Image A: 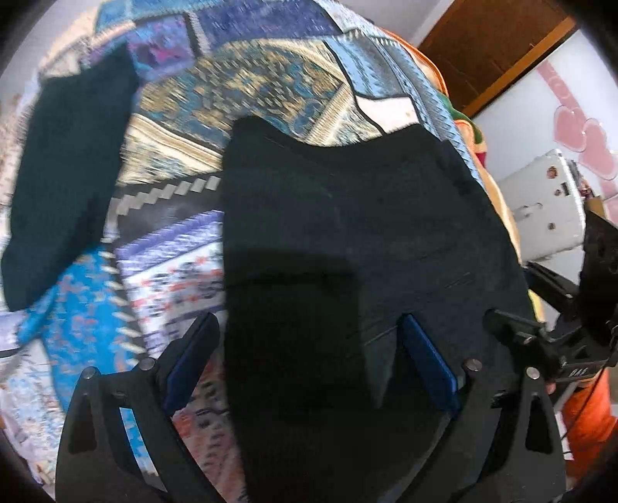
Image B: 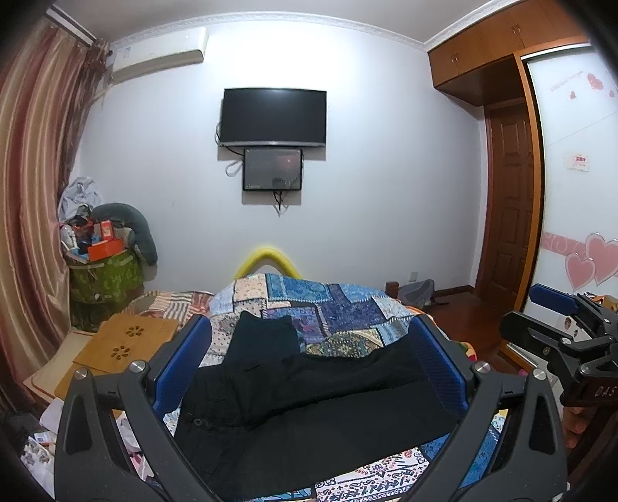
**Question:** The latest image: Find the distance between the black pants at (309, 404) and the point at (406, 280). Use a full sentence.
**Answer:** The actual distance between the black pants at (309, 404) and the point at (406, 280) is close to 186.2 cm.

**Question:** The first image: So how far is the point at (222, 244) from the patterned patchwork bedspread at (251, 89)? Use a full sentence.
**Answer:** The vector from the point at (222, 244) to the patterned patchwork bedspread at (251, 89) has a length of 14.2 cm.

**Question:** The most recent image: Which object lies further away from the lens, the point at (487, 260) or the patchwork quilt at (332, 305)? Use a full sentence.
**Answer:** Of the point at (487, 260) and the patchwork quilt at (332, 305), the one farther from the camera is the point at (487, 260).

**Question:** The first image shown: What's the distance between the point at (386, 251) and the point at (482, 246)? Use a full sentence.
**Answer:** As the crow flies, the point at (386, 251) to the point at (482, 246) is 9.5 cm.

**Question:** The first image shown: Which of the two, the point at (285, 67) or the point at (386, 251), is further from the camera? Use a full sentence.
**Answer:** Looking at the point at (285, 67) and the point at (386, 251), the one further back is the point at (285, 67).

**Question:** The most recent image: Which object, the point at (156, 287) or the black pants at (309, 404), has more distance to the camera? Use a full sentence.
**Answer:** Of the point at (156, 287) and the black pants at (309, 404), the one with the larger depth is the point at (156, 287).

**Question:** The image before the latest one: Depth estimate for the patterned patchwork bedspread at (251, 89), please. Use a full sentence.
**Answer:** The camera is separated from the patterned patchwork bedspread at (251, 89) by 16.6 cm.

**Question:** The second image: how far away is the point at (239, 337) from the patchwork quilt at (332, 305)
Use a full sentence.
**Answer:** distance from the patchwork quilt at (332, 305) to the point at (239, 337) is roughly 37.3 cm

